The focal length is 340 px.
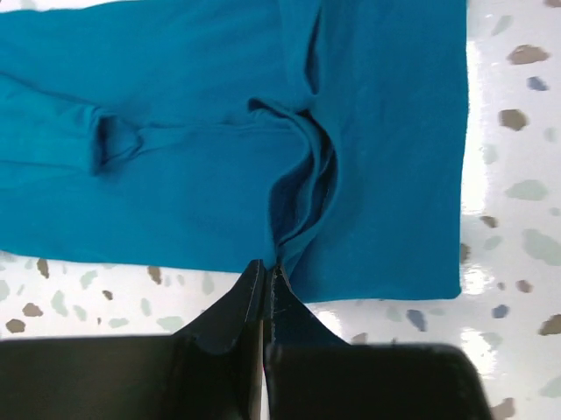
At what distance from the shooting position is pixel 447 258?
20.4 centimetres

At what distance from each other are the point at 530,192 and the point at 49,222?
1.139 feet

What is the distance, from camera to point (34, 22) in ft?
0.924

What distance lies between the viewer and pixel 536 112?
0.671 feet

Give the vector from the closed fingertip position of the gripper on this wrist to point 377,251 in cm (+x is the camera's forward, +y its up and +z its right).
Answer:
(6.0, 0.1, 6.4)

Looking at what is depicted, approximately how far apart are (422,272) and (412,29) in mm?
149

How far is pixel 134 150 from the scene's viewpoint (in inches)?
9.93

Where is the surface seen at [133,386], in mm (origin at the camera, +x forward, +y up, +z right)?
(31, -16, -14)

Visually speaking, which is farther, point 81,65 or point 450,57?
point 81,65

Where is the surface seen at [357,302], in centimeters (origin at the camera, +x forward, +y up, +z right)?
(22.8, -6.0, 4.8)

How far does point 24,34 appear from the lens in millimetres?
283

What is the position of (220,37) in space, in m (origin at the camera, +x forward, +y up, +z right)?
(0.246, 0.127, -0.048)

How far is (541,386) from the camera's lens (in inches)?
8.03

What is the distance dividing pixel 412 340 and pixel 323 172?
0.123 m

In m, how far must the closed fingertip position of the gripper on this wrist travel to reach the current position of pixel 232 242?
0.099

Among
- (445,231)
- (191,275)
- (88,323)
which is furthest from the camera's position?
(88,323)

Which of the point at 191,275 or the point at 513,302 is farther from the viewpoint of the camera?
the point at 191,275

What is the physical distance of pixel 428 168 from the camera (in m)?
0.206

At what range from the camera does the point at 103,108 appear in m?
0.265

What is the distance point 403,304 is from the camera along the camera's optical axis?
0.222 m

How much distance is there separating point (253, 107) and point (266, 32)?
0.053 metres

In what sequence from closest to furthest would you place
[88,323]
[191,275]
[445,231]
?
[445,231]
[191,275]
[88,323]

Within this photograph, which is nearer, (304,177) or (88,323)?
(304,177)

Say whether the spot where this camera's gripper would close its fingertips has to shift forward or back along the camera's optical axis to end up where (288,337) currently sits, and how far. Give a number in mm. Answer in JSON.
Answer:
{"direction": "back", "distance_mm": 74}

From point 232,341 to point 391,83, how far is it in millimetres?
191

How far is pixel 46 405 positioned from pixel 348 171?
0.633 feet

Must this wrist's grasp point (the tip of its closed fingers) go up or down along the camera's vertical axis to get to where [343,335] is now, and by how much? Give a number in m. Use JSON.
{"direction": "down", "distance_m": 0.059}
